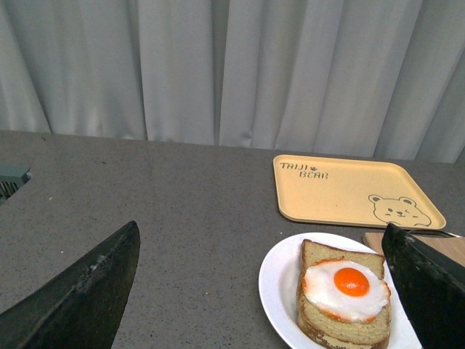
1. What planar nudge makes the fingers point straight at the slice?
0.091 metres to the right, 0.226 metres down
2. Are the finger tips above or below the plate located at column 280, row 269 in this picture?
above
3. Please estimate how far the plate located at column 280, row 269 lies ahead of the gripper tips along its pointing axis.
approximately 0.205 metres
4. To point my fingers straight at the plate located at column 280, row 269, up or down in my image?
down
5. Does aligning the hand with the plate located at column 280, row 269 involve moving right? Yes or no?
yes
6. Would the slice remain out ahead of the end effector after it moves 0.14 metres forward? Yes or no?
no
